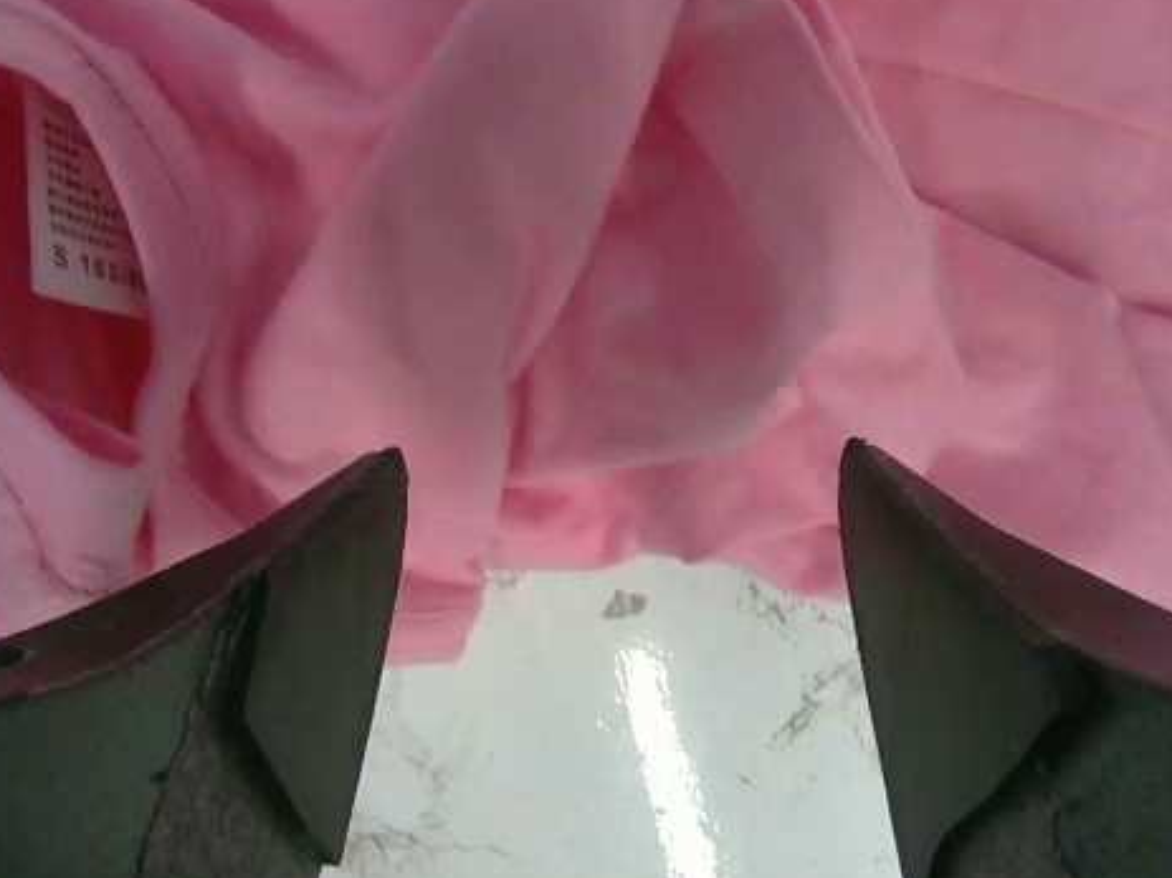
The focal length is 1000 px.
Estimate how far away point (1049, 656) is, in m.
0.076
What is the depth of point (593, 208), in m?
0.158
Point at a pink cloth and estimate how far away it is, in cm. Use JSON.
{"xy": [606, 125], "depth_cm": 15.1}
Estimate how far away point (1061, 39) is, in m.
0.178
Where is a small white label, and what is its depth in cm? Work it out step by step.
Position in the image: (84, 256)
Edges: (28, 202), (117, 198)
Size in pixels = sqrt((117 - 28)^2 + (202 - 198)^2) = 89 px
Actual size: about 1.2 cm
Distance from the camera = focal length * actual size / size in pixels = 1000 * 1.2 / 89 = 13.5 cm
